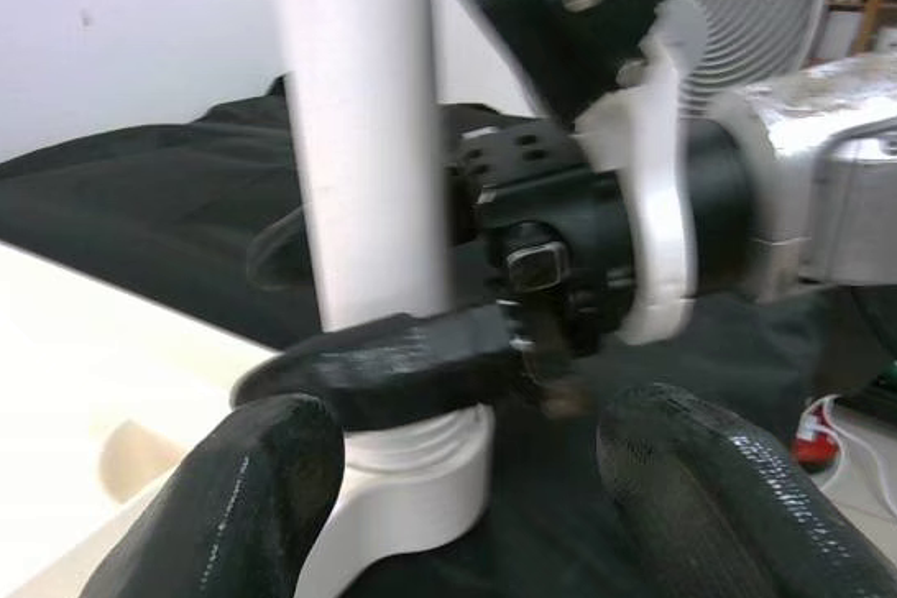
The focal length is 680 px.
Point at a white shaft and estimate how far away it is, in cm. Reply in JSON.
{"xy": [358, 36], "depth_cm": 15.8}
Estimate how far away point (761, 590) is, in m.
0.062
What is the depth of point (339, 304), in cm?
19.1
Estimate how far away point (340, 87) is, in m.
0.164
